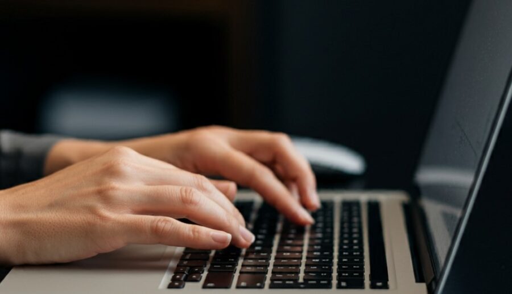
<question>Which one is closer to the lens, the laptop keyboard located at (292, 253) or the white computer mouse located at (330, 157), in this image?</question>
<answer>That would be the laptop keyboard.</answer>
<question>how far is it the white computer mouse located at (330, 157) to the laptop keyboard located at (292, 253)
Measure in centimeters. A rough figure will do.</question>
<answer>Roughly 22 centimeters.</answer>
